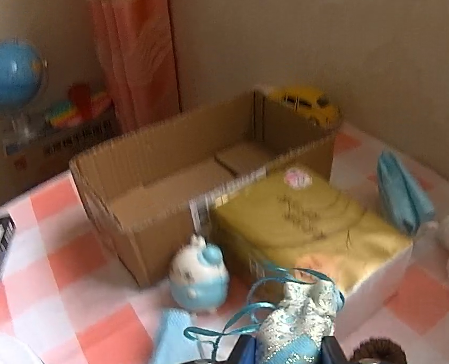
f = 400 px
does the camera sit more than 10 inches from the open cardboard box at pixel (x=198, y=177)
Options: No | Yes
Yes
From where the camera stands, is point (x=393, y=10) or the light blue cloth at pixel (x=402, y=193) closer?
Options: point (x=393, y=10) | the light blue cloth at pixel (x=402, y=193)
the light blue cloth at pixel (x=402, y=193)
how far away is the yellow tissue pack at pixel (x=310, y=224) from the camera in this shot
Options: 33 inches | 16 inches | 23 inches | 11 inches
11 inches
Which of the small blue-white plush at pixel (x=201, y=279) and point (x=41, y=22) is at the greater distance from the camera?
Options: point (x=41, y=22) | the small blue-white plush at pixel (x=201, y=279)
point (x=41, y=22)
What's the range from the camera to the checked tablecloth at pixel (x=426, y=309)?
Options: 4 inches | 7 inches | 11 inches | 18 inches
11 inches
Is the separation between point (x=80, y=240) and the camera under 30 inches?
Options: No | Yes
Yes
